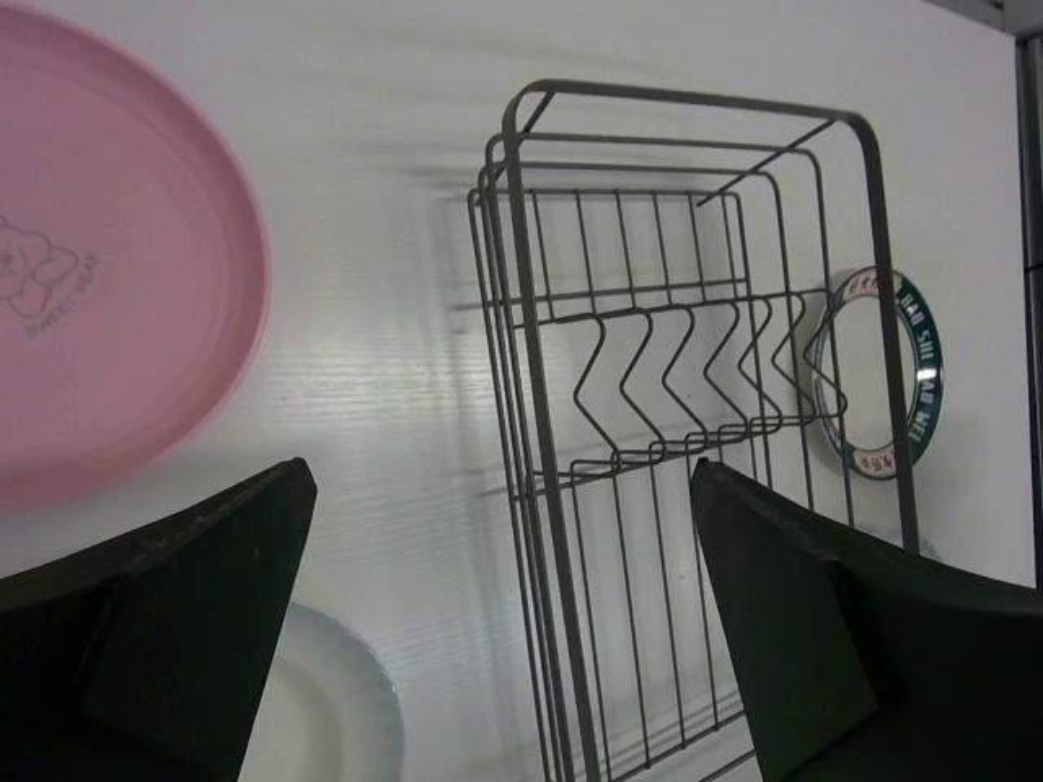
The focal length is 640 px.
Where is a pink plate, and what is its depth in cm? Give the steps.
Location: (136, 251)
Edges: (134, 61), (134, 471)
Size in pixels = 471 − 61 = 410 px
True size ≈ 17.9 cm
Distance = focal length × true size / size in pixels = 640 × 17.9 / 410 = 27.9 cm
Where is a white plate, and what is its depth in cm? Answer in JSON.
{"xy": [328, 725], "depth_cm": 31.7}
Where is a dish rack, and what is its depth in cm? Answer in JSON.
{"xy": [657, 267], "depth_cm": 43.2}
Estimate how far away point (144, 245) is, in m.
0.288
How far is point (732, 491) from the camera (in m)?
0.120
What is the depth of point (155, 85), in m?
0.281
